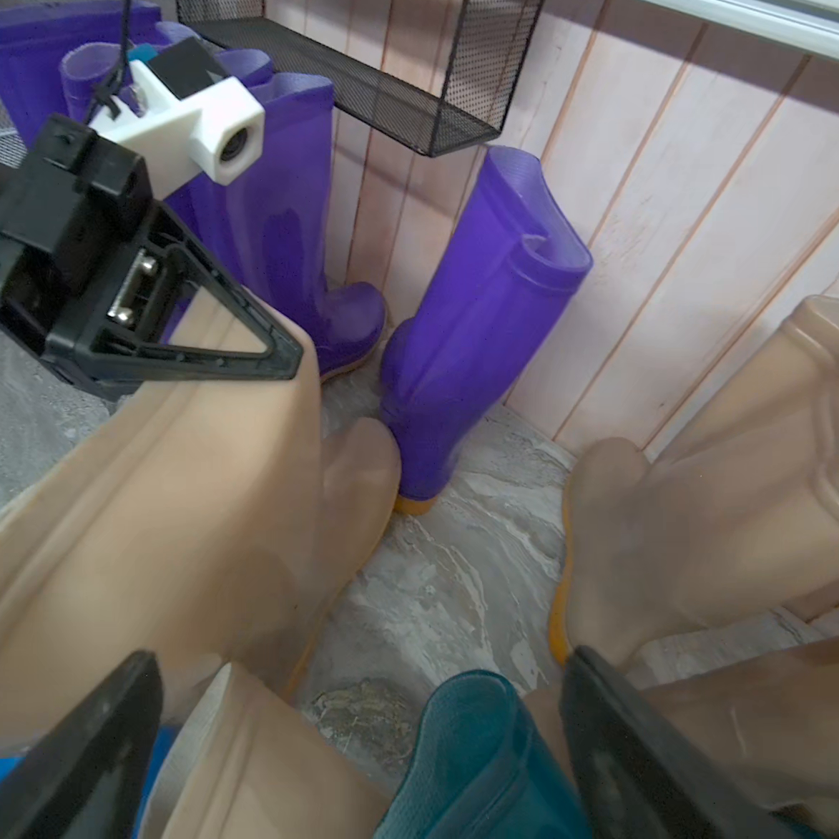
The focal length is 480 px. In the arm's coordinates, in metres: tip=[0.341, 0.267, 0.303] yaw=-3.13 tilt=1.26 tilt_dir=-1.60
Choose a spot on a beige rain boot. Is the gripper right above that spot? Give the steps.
Beige rain boot: at (166, 516)
Where the gripper would land: (322, 796)
Gap right in the picture ≈ -0.064 m
Gap up in the picture ≈ 0.061 m
Picture right, in the arm's axes = (cos(yaw), sin(yaw)) = (cos(-3.13), sin(-3.13)) = (-1.000, -0.012)
Picture up, in the arm's axes = (-sin(yaw), cos(yaw)) = (0.012, -1.000)
Move = gap right · picture right + gap up · picture up = -0.064 · (-1.000, -0.012) + 0.061 · (0.012, -1.000) = (0.065, -0.060) m
Target = tip + move = (0.341, 0.267) + (0.065, -0.060) = (0.406, 0.207) m
Length of the move = √(0.065² + (-0.060)²) = 0.088 m
Lined up (within 0.02 m)? 0.088 ≥ 0.02, so no
